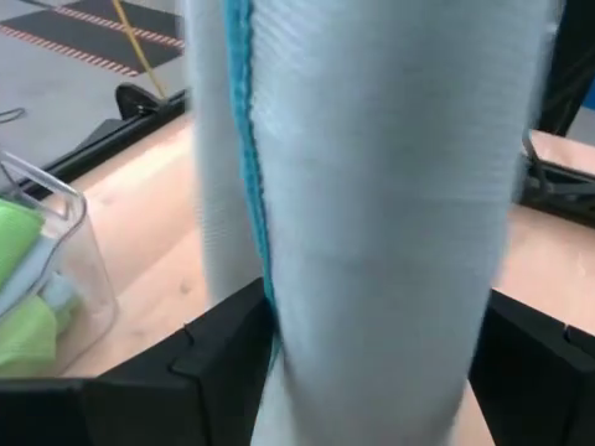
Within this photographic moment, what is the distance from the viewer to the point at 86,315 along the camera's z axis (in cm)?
31.5

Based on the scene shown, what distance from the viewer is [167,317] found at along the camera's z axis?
325 millimetres

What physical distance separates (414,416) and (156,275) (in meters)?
0.31

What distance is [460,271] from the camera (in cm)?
6.7

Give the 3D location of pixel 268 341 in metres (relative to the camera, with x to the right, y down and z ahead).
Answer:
(-0.007, 0.028, 0.095)

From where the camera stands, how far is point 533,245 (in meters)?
0.38

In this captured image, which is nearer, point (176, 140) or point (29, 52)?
point (176, 140)

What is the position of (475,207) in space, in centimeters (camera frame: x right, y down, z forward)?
(2.8, -0.2, 6.2)

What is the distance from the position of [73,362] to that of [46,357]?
0.03 meters

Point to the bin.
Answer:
(68, 229)

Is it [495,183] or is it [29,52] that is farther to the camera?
[29,52]

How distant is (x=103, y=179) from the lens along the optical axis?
45.6 centimetres

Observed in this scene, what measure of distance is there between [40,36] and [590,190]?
11.344 ft

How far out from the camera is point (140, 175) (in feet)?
1.51

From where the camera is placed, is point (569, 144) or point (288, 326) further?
point (569, 144)

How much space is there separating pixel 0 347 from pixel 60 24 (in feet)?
11.74

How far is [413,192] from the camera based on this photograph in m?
0.06

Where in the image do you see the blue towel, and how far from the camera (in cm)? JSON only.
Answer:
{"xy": [374, 212], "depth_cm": 6.3}

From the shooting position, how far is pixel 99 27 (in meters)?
3.03
